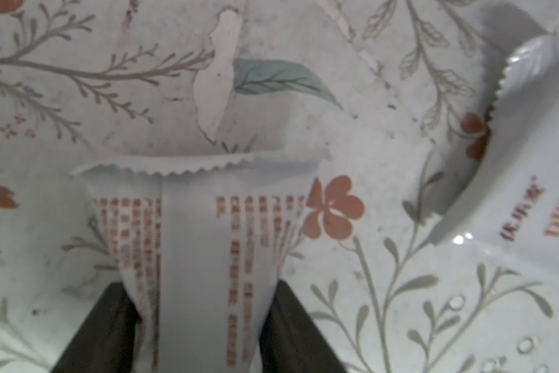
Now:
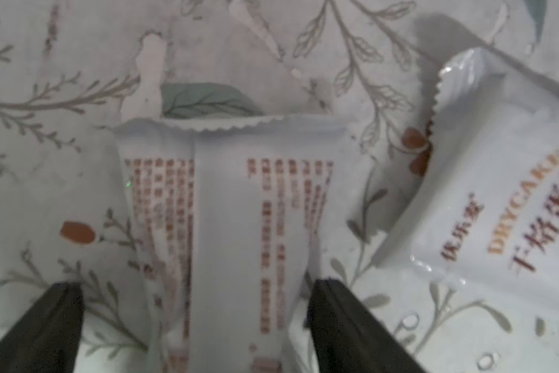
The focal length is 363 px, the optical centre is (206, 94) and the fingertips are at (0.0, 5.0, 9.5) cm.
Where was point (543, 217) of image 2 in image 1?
out of view
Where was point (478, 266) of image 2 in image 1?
[535, 247]
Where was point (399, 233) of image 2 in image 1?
[454, 215]
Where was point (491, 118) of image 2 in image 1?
out of view
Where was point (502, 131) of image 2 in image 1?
out of view
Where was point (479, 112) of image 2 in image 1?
[546, 97]
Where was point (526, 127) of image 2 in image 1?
out of view
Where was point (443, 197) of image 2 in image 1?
[505, 179]
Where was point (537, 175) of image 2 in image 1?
out of view
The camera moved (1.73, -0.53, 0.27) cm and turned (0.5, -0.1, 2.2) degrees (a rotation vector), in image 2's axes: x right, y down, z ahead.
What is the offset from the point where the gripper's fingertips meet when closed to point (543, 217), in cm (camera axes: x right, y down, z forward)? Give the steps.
Match in image 1: out of view, so can't triangulate
Depth by eye ≈ 8.0 cm
Right of the camera ≈ 7.5 cm
Down from the camera ≈ 2.5 cm
From the fingertips = (right, down, depth) - fingertips = (7.5, 2.5, 8.0) - (0.0, 5.0, 9.5) = (7.5, -2.5, -1.5) cm
Between the fingers? no
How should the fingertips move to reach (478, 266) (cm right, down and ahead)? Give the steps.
Match in image 1: (535, 247)
Lens distortion: small
Corrected for the turn = (535, 247) rotated by (-0.5, 0.1, -2.2) degrees = (543, 238)
Parallax in x = 543 - 478 = 65 px
Pixels from centre = 543 - 206 = 337 px
Depth = (focal length * move right - pixels from centre * move ahead) / parallax = (363 * 1.73 - 337 * 0.27) / 65 = (627.99 - 90.99) / 65 = 537 / 65 = 8.3 cm
Right of the camera ≈ 6.3 cm
Down from the camera ≈ 3.7 cm
From the fingertips = (right, down, depth) - fingertips = (6.3, 3.7, 8.3) - (0.0, 5.0, 9.5) = (6.3, -1.3, -1.2) cm
Between the fingers? no
